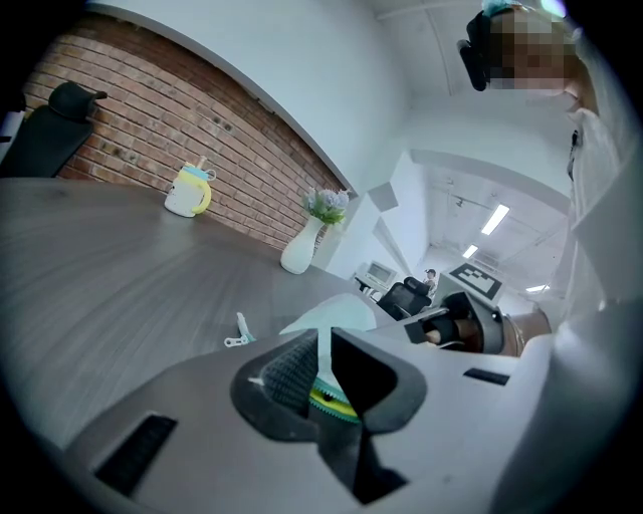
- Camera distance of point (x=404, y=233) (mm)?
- Roughly 2631 mm.
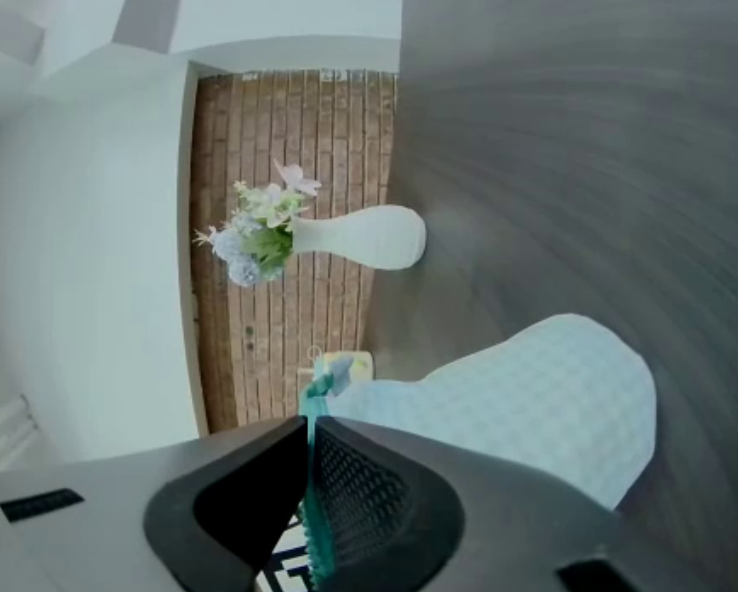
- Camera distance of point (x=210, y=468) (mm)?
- Roughly 57 mm.
